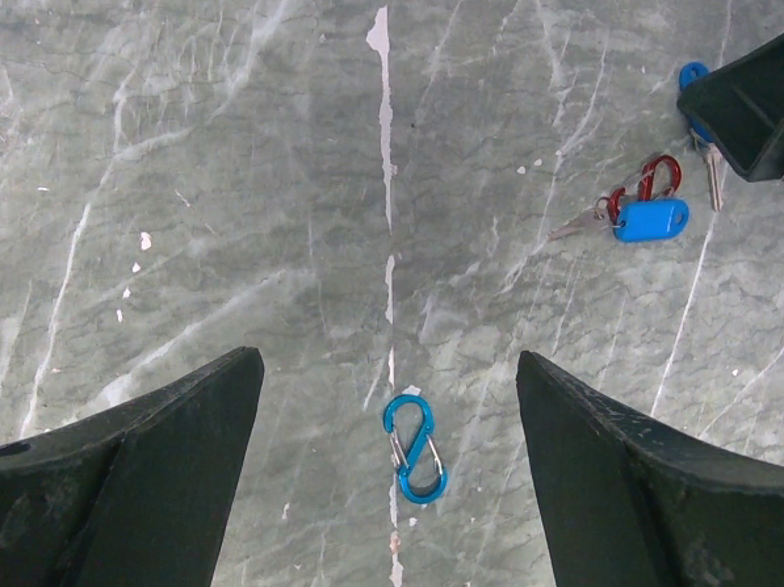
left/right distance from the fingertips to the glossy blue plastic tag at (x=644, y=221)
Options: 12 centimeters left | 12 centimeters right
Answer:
12 centimeters right
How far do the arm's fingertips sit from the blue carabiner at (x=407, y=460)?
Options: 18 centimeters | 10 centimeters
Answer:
10 centimeters
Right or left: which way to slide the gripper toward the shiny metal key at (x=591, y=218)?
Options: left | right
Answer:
right
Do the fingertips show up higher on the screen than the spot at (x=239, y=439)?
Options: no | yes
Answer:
yes
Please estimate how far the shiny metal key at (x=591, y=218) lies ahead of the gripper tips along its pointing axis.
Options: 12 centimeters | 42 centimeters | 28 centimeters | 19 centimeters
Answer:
12 centimeters
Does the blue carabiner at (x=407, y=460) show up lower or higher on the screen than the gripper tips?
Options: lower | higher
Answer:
lower
